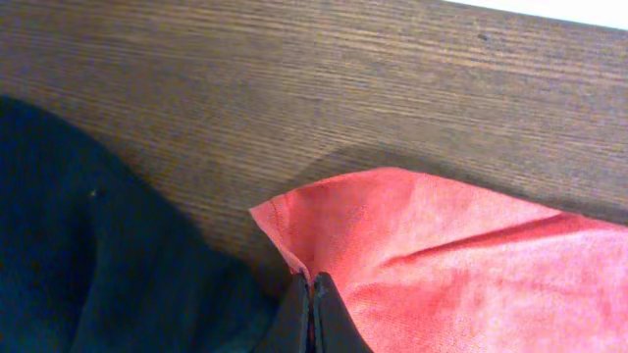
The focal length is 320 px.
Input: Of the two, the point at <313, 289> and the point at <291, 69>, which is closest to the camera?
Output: point at <313, 289>
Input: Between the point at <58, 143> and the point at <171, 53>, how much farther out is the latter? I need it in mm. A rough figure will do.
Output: 29
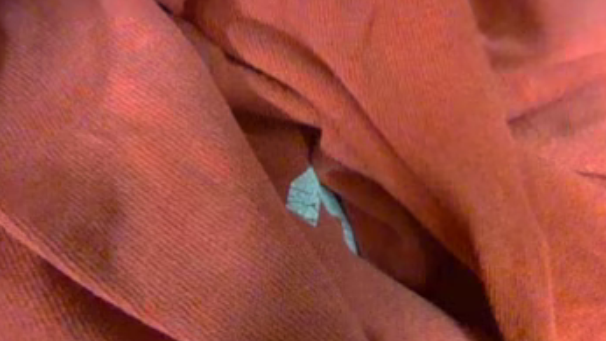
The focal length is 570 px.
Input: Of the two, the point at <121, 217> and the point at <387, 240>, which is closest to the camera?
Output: point at <121, 217>
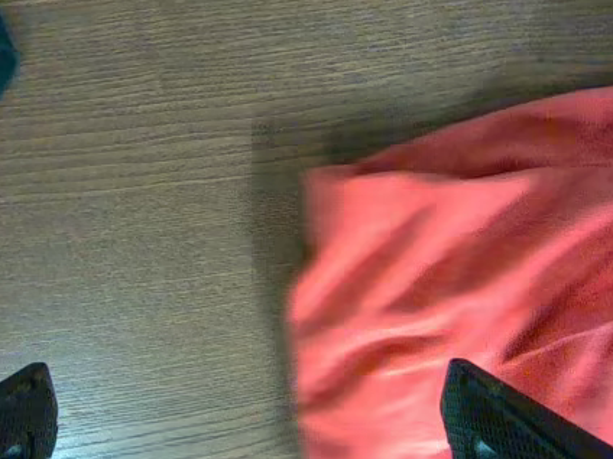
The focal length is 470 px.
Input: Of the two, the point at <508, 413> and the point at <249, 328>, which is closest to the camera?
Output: point at <508, 413>
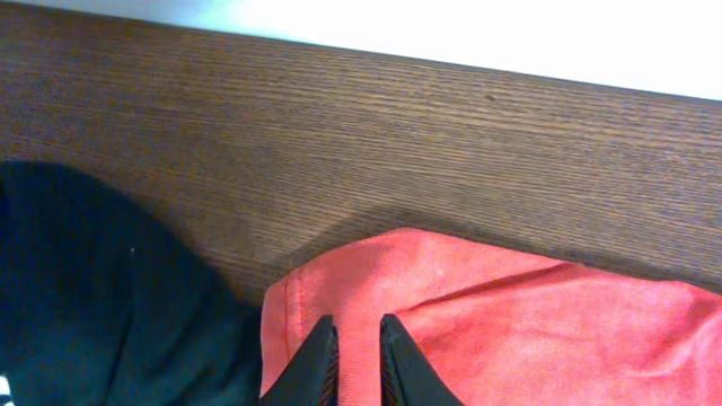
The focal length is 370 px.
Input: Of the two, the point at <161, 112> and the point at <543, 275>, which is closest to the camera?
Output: point at <543, 275>
